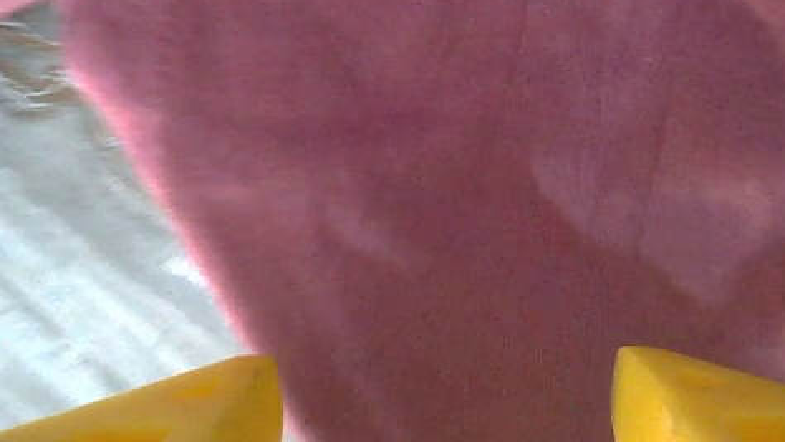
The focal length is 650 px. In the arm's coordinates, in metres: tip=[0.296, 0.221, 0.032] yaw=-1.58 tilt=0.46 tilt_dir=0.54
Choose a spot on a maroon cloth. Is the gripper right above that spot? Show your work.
Maroon cloth: pixel (512, 62)
Going straight down, the gripper lands at: (462, 355)
Offset right in the picture: about 0.009 m
Offset up in the picture: about 0.046 m
Picture right, in the arm's axes = (cos(yaw), sin(yaw)) = (cos(-1.58), sin(-1.58)) = (-0.009, -1.000)
Picture up, in the arm's axes = (-sin(yaw), cos(yaw)) = (1.000, -0.009)
Move = offset right * picture right + offset up * picture up = 0.009 * (-0.009, -1.000) + 0.046 * (1.000, -0.009) = (0.046, -0.009) m
Target = tip + move = (0.296, 0.221) + (0.046, -0.009) = (0.342, 0.212) m
Distance to move = sqrt(0.046^2 + (-0.009)^2) = 0.047 m
Lined up (within 0.02 m)? 0.047 >= 0.02, so no
